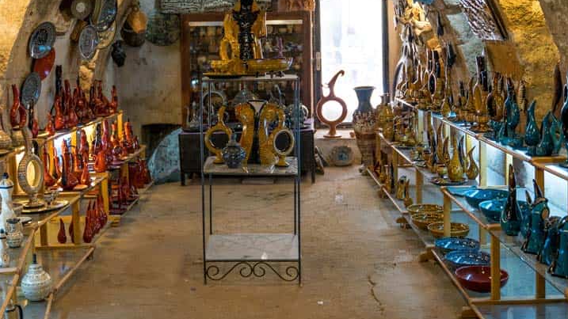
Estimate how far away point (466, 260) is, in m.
4.922
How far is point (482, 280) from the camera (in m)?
4.562
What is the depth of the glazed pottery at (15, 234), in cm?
408.2
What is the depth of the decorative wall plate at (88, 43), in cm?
719.9
